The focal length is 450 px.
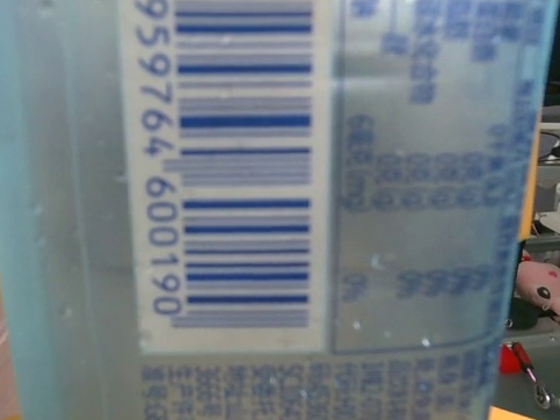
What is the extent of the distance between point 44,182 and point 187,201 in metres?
0.014

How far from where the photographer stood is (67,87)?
0.134ft

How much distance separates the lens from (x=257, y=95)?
43 mm

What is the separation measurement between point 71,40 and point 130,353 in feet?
0.100

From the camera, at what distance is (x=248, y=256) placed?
0.044 m

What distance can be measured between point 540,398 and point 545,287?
0.968 ft

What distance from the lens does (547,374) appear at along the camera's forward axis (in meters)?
0.767

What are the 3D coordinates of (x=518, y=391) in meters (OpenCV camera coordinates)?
(0.378, 0.288, 0.725)

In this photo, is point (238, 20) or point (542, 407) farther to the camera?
point (542, 407)

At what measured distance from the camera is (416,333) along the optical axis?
0.048 meters

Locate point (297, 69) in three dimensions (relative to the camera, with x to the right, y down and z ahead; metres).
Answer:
(0.002, -0.013, 0.043)

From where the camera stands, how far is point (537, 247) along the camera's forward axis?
120.5cm

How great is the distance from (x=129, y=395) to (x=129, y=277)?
0.013 m

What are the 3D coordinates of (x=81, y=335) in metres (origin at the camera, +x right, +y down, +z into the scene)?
(-0.020, 0.013, 0.044)

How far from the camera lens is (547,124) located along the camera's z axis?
31.84 inches

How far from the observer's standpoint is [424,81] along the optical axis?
0.044 meters

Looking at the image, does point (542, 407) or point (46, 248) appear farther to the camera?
point (542, 407)

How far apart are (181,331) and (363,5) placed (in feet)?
0.117

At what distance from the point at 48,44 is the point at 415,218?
3.9cm

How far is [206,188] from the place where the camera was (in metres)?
0.043

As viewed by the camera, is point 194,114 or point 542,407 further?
point 542,407
